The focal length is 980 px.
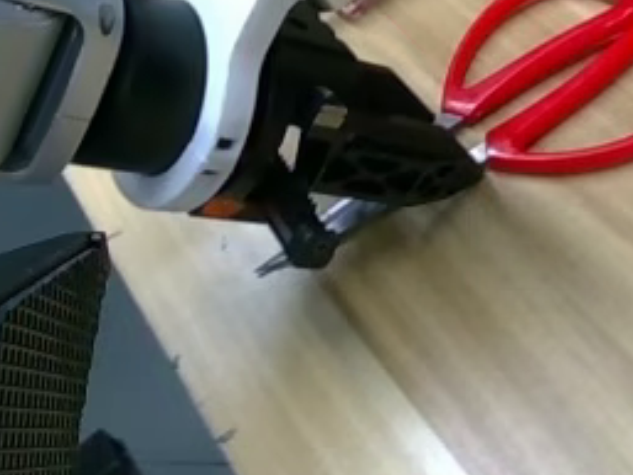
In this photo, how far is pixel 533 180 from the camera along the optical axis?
0.314 meters

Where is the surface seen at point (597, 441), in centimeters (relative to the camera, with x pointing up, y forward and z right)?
(-5.4, 26.2, 7.5)

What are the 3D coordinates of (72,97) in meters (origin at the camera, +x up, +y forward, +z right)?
(0.032, 0.220, -0.055)

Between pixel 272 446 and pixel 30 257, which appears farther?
pixel 272 446

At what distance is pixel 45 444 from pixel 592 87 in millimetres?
272

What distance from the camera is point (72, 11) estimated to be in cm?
21.1

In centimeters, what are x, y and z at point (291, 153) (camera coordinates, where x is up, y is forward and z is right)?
(2.4, 27.5, -0.7)

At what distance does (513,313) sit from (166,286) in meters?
0.119

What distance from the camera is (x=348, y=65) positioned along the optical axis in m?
0.269

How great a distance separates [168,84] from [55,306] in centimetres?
15.5

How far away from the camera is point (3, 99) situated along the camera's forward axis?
213 mm

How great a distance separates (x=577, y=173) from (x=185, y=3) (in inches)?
5.46

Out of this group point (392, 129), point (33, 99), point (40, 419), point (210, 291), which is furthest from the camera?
point (210, 291)

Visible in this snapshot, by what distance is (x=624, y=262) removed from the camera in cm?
28.8

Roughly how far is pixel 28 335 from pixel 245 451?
0.219 m

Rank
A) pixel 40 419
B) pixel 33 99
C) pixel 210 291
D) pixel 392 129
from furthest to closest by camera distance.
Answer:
1. pixel 210 291
2. pixel 392 129
3. pixel 33 99
4. pixel 40 419

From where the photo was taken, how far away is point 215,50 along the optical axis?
240mm

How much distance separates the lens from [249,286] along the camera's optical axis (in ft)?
1.066

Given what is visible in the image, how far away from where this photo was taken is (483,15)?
35.3 centimetres

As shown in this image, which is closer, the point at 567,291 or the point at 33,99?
the point at 33,99

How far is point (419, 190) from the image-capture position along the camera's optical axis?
0.994 feet

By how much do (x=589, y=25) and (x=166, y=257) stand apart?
0.168 metres
